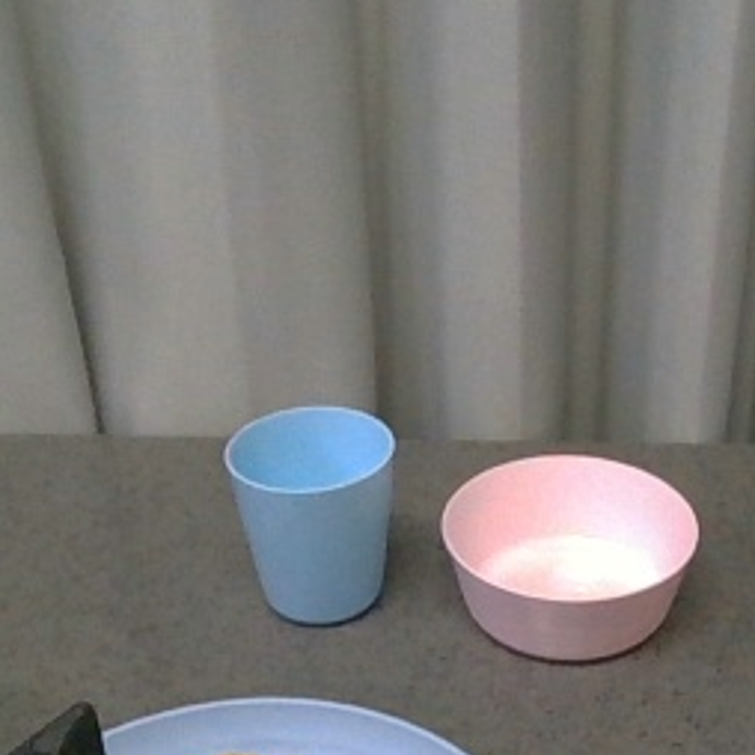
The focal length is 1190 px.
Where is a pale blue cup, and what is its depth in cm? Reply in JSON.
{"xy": [313, 509], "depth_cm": 51.8}
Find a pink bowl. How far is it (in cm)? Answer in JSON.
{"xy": [566, 554], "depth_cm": 60.8}
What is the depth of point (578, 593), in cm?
57.9
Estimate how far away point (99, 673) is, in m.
0.538
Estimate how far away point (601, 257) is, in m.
0.692
